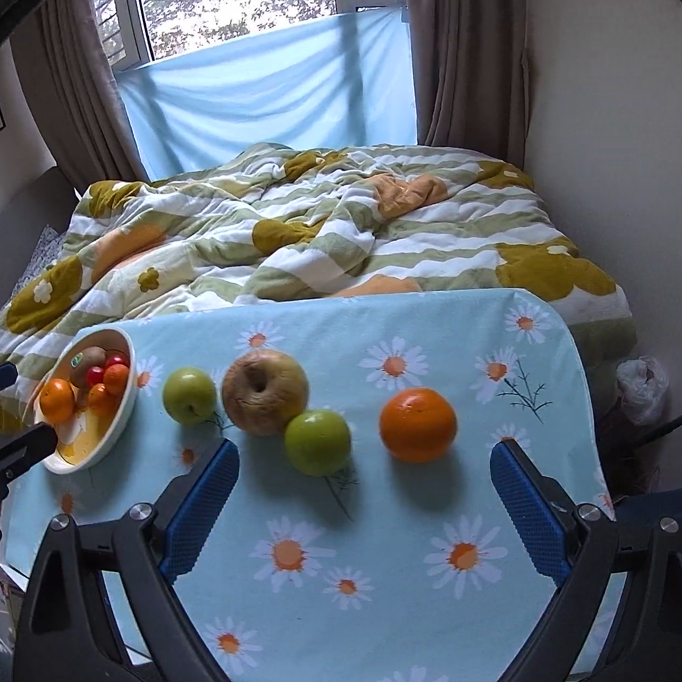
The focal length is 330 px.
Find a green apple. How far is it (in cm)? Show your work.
Pixel: (318, 438)
Edges: (285, 445), (351, 441)
Apparent size = √((351 − 285)² + (445 − 441)²) = 66 px
Actual size ≈ 4.8 cm
Distance from the camera = focal length × actual size / apparent size = 330 × 4.8 / 66 = 24.0 cm
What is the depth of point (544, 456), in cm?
24.2
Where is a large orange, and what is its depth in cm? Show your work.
Pixel: (418, 423)
Edges: (379, 425), (456, 425)
Apparent size = 456 − 379 = 77 px
Actual size ≈ 5.7 cm
Distance from the camera = focal length × actual size / apparent size = 330 × 5.7 / 77 = 24.4 cm
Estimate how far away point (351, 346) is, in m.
0.325
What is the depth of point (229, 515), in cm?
23.6
